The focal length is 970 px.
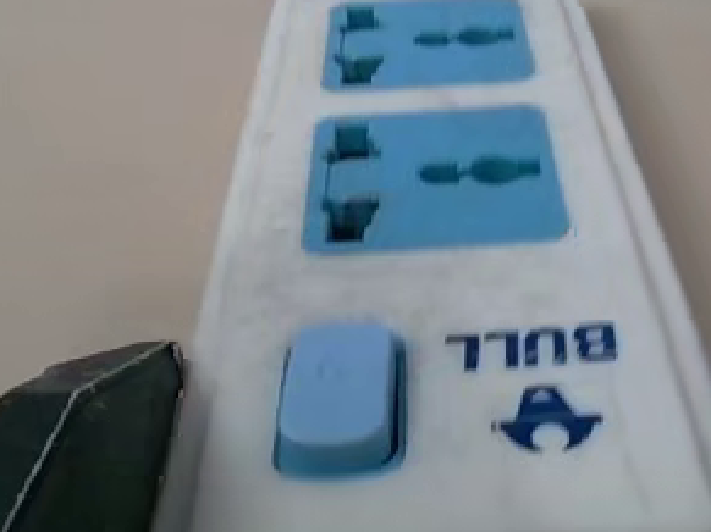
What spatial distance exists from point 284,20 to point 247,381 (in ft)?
0.290

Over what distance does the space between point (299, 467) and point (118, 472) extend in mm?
17

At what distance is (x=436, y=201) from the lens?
0.412 feet

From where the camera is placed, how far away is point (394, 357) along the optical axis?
3.90 inches

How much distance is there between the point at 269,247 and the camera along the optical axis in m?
0.120

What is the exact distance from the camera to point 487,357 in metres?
0.101

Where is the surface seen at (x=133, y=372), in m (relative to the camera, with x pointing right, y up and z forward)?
(-0.020, -0.010, 0.088)

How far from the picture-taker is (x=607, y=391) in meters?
0.095

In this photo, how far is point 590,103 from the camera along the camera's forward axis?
14.0 centimetres

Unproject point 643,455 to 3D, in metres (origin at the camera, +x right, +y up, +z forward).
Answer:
(0.027, -0.018, 0.088)

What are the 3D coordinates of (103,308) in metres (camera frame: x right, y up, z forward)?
(-0.042, -0.007, 0.167)

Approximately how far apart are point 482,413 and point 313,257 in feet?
0.109

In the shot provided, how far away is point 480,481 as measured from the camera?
0.286ft

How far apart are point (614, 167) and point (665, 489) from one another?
54mm

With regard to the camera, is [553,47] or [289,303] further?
[553,47]

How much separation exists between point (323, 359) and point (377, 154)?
0.046 meters

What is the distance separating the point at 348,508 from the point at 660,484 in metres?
0.028

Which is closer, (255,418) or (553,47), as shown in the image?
(255,418)

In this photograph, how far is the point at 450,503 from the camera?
3.38 inches

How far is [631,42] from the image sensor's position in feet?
0.713
